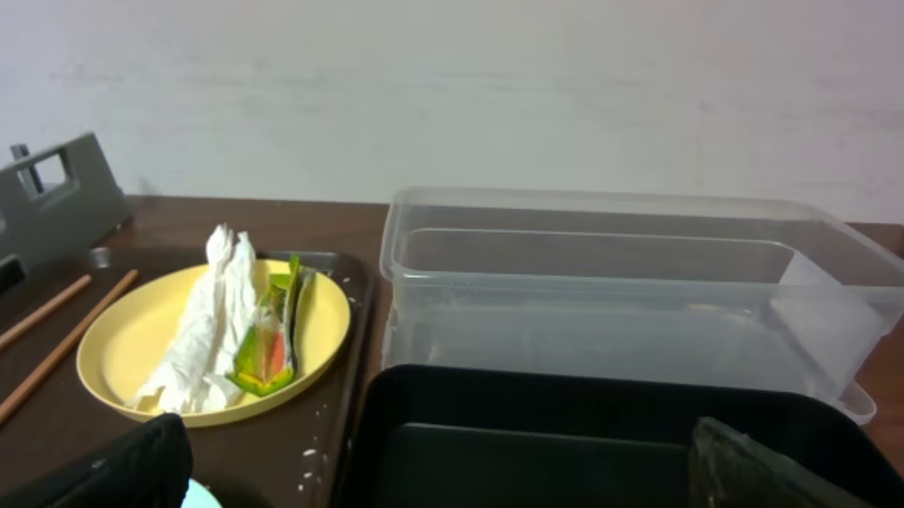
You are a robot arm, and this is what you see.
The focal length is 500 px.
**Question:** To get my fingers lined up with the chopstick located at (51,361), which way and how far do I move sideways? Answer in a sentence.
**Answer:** In the left-right direction, the chopstick located at (51,361) is displaced from the claw by 265 millimetres left.

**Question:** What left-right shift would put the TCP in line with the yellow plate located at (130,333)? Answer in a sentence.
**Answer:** To line the gripper up with the yellow plate, it needs to move 226 millimetres left.

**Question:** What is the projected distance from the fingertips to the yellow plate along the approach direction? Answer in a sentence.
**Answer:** Measured along the approach axis, the fingertips are short of the yellow plate by 249 millimetres.

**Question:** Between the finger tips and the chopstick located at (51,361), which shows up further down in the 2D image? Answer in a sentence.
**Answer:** In the 2D image, the finger tips appear further down.

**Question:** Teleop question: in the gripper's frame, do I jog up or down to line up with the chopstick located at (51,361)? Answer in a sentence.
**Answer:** In the end effector's frame, pointing straight at the chopstick located at (51,361) requires the gripper to move down.

